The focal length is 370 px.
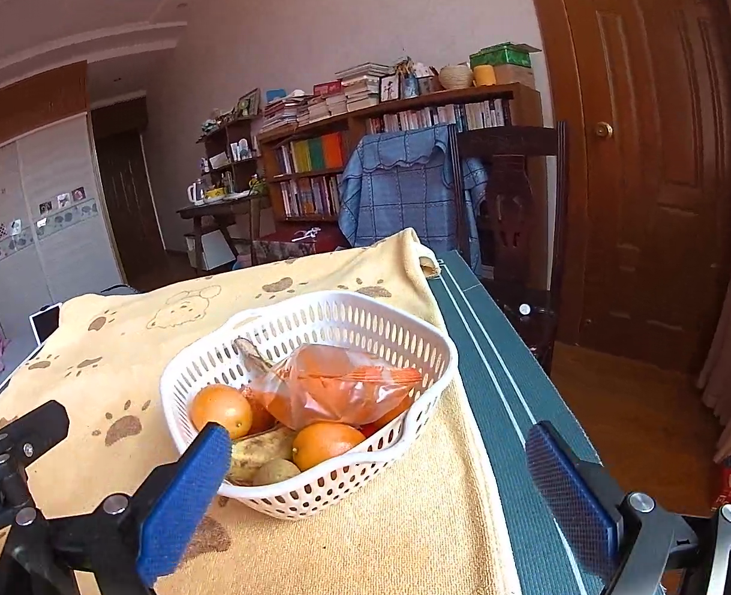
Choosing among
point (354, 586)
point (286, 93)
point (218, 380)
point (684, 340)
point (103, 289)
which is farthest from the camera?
point (103, 289)

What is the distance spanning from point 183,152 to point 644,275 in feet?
14.04

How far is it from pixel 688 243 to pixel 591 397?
711 millimetres

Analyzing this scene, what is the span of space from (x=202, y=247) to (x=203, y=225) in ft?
0.69

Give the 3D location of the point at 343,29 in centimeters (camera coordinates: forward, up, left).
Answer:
(164.6, 148.4, 12.8)

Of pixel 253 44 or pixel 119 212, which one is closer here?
pixel 253 44

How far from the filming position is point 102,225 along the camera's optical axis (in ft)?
9.99

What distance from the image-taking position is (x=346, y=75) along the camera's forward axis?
4.914ft

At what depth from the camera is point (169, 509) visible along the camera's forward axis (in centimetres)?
6.6

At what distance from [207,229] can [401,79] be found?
236.8cm

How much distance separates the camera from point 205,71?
277.5cm

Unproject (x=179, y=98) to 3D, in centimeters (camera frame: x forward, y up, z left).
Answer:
(331.6, 225.6, 207.8)

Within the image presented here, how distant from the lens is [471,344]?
346 mm

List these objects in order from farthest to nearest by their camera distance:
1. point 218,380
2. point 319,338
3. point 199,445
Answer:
point 319,338 > point 218,380 > point 199,445

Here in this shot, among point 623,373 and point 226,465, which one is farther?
point 623,373

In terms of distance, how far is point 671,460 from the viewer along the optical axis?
0.78 m

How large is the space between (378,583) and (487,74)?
1425mm

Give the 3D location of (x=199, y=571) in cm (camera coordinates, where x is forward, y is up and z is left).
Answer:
(15.5, -15.7, 9.9)

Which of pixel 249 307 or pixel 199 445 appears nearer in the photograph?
pixel 199 445

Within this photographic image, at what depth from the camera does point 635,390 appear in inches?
43.90

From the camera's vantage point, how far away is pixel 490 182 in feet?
3.75

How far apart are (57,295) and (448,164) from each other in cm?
376.1

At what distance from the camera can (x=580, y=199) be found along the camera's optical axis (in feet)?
4.11
